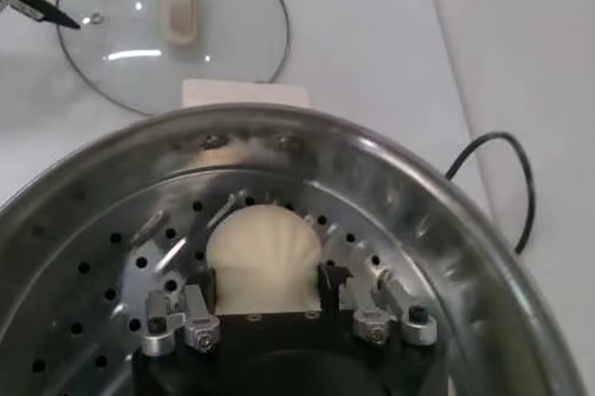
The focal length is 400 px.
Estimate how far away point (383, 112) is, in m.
0.506
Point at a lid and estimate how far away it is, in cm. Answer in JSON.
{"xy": [181, 17], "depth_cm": 42.9}
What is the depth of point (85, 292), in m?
0.230
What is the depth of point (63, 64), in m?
0.449
